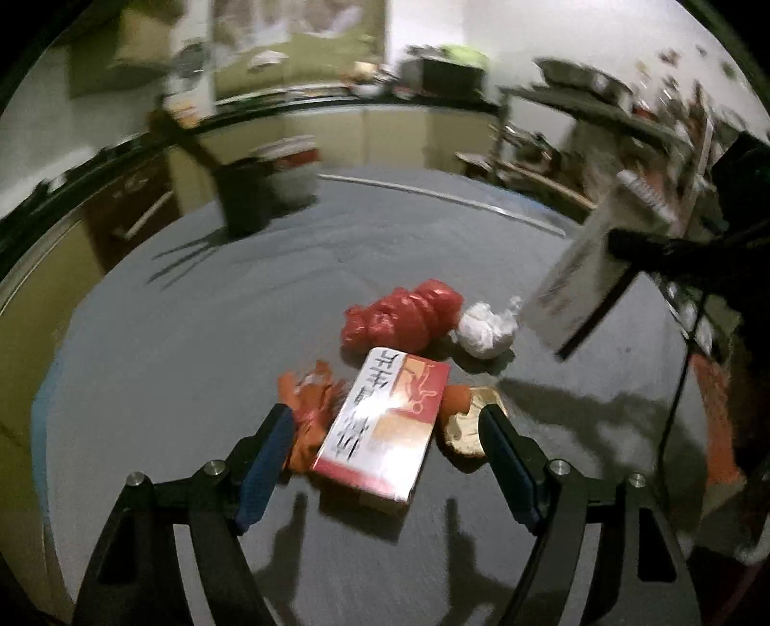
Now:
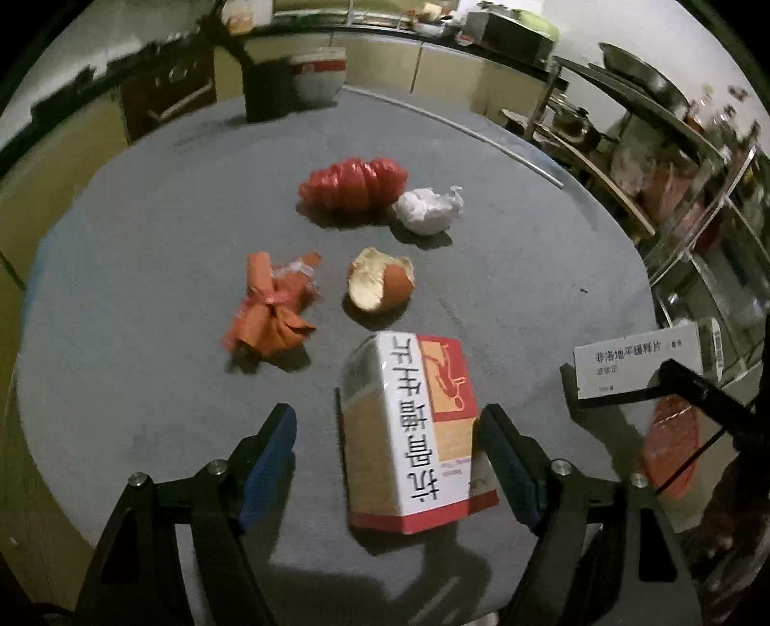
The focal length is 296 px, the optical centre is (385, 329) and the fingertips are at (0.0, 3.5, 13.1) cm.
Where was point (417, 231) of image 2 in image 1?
[484, 357]
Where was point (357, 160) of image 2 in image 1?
[403, 291]
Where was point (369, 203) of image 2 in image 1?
[429, 340]
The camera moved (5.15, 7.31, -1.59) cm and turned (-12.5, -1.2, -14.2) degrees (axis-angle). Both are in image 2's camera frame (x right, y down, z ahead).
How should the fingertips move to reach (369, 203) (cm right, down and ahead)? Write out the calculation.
In image 1: (429, 340)
Lens distortion: too large to triangulate
Estimated depth ≈ 22.5 cm
Right of the camera ≈ -1.2 cm
Down from the camera ≈ -10.3 cm
From the fingertips = (right, down, depth) - fingertips = (-1.2, -10.3, 22.5) - (0.0, 3.5, 13.1) = (-1.2, -13.8, 9.4) cm
Is that point where the fingertips would close? no
